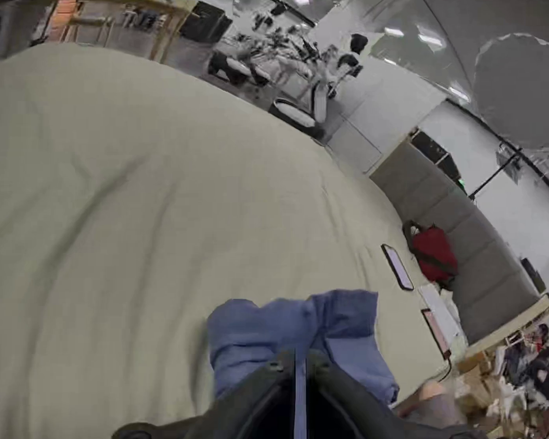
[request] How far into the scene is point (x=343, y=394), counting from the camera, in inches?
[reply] approximately 2.4 in
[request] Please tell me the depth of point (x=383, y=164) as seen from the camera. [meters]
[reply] approximately 1.259 m
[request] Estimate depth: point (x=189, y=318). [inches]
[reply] approximately 7.5 in
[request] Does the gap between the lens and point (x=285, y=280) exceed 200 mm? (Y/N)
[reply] Y
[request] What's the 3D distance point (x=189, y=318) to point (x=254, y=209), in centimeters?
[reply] approximately 22.6 cm
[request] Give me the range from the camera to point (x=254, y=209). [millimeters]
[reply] approximately 382 mm
